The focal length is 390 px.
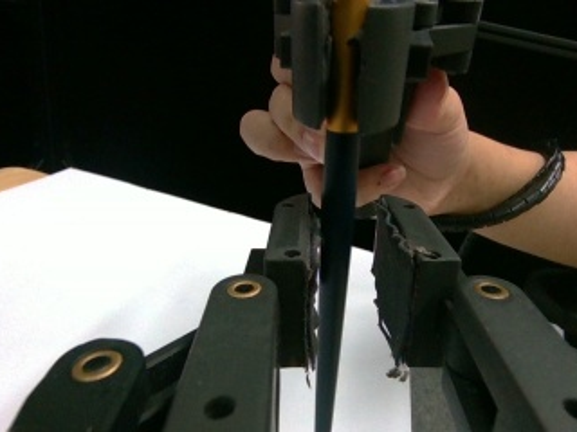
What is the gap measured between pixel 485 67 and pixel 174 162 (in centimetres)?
96.0

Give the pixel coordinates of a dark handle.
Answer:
(336, 270)

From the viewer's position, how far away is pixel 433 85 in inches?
5.92

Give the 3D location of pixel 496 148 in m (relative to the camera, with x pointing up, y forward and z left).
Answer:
(0.043, 0.239, -0.131)

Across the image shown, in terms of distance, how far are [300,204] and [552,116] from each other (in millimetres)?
968

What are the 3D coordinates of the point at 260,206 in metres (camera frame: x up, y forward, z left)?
(0.032, 1.284, 0.089)

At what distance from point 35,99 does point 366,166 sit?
145.2cm

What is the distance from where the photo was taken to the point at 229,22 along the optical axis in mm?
1111

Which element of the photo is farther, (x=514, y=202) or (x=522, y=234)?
(x=522, y=234)

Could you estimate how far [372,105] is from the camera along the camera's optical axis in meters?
0.07

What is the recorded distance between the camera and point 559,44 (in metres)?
0.79

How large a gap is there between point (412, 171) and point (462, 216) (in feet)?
0.22

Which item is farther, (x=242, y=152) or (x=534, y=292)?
(x=242, y=152)

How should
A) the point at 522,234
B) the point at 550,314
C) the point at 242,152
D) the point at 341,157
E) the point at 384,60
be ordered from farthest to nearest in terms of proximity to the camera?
the point at 242,152, the point at 550,314, the point at 522,234, the point at 341,157, the point at 384,60

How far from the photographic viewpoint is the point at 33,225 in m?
0.43

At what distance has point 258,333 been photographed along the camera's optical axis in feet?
0.20

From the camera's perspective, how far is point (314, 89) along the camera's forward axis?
0.08m

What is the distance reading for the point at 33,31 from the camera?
1.21 metres
